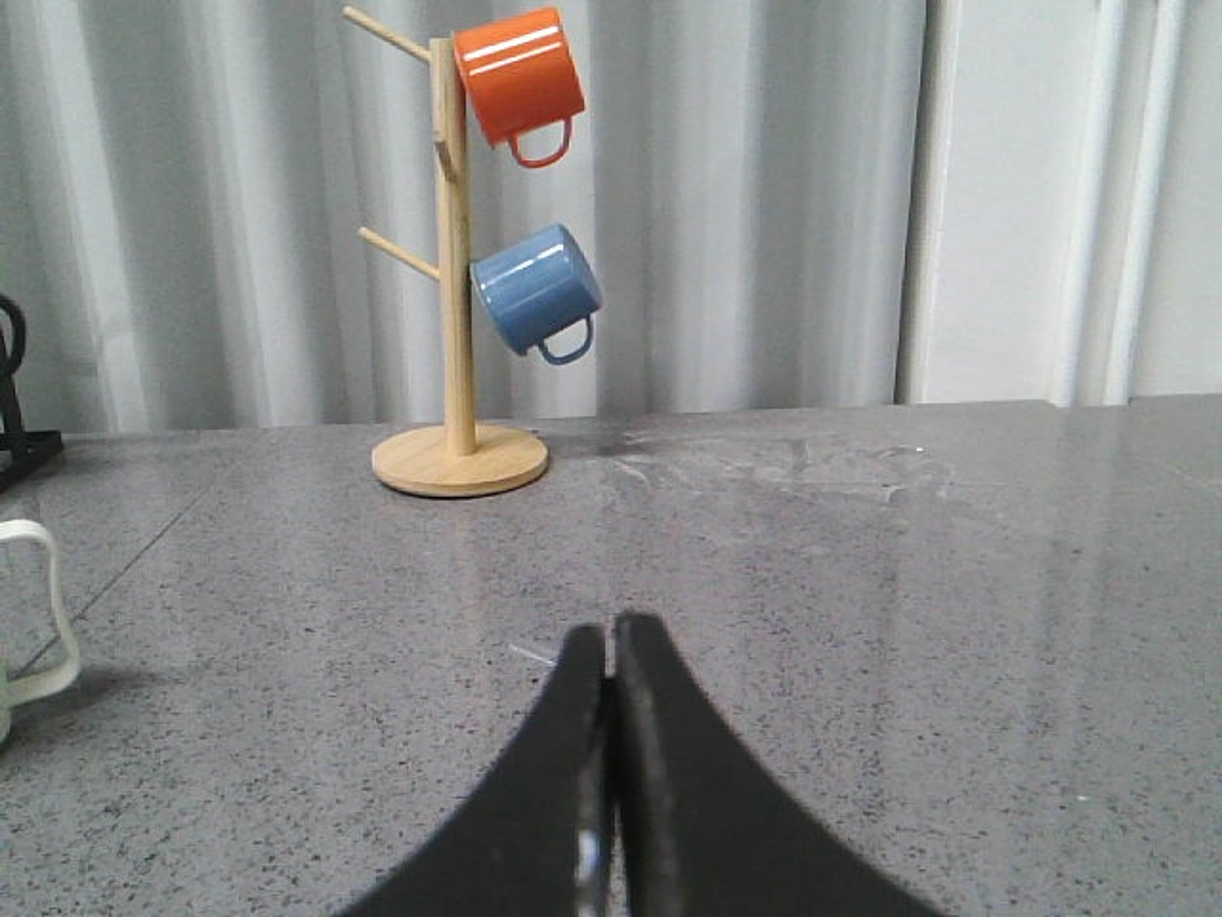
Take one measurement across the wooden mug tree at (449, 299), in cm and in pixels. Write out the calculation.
Actual size ≈ 27.3 cm
Endpoints: (433, 39), (462, 494)
Size in the image = sqrt((462 - 433)^2 + (494 - 39)^2) = 456 px
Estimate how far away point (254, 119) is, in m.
0.704
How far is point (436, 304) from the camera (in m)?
0.763
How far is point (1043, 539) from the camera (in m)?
0.544
